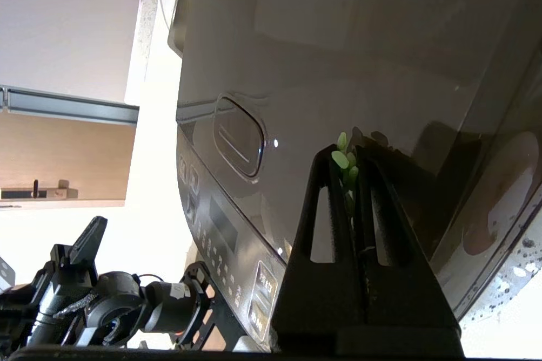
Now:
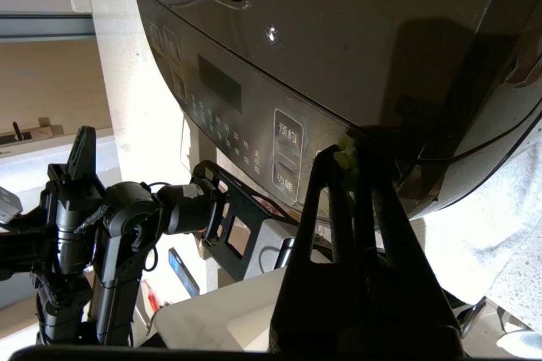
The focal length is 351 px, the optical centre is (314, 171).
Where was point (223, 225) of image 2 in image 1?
[201, 331]
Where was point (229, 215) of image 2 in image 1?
[210, 322]
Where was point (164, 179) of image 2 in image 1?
[157, 267]
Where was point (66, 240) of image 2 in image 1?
[42, 323]
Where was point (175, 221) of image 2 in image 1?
[155, 319]
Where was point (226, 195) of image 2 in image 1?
[211, 301]
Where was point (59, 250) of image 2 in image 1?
[31, 333]
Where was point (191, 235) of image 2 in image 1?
[167, 336]
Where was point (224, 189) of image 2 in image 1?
[211, 294]
